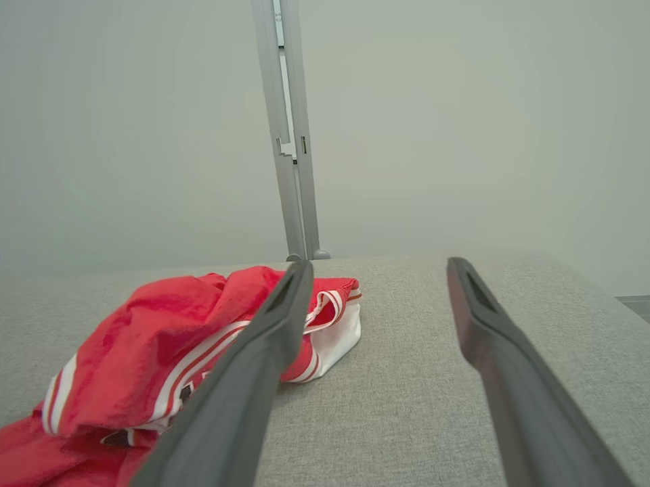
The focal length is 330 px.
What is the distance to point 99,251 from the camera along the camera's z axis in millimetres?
836

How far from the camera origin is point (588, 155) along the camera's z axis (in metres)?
0.666

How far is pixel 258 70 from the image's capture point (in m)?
0.655

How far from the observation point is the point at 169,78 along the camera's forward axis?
67.0cm

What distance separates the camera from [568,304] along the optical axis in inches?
13.83

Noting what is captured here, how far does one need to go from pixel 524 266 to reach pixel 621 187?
504 mm

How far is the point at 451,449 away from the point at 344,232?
0.597 metres

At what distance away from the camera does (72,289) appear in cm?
46.6

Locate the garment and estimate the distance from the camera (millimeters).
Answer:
(157, 352), 213 millimeters

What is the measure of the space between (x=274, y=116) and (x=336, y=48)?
17.7cm

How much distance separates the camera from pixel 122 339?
0.722 ft

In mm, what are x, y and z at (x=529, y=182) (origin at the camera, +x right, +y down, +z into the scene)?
(461, -138, 703)

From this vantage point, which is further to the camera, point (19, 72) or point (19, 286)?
point (19, 72)

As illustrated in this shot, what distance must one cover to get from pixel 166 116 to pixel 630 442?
2.702 ft

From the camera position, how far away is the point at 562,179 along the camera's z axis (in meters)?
0.694

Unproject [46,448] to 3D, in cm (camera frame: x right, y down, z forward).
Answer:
(-16.9, 12.5, 21.5)

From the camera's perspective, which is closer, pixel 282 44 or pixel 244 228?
pixel 282 44

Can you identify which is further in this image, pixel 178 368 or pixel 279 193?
pixel 279 193
